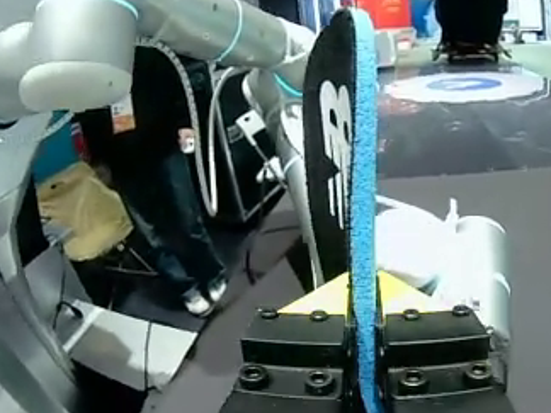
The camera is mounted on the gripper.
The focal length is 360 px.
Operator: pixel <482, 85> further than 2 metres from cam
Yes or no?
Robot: yes
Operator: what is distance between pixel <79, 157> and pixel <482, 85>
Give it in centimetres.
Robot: 482.1
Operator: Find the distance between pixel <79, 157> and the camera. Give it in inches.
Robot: 92.6
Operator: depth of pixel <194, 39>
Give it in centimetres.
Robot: 41.4
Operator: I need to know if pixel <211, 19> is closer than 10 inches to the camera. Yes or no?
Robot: no
